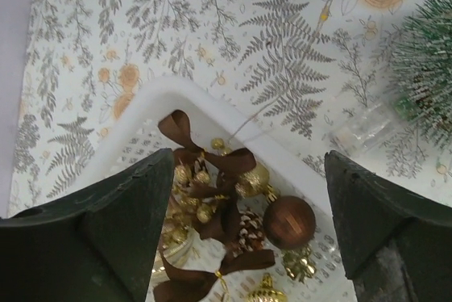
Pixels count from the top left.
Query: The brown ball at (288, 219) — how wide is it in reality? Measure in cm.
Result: 4.5
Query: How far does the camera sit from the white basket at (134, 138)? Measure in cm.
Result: 26.7
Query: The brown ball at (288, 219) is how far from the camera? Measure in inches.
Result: 10.6
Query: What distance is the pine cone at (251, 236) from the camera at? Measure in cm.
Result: 28.4
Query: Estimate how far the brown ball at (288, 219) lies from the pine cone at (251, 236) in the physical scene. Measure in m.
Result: 0.040
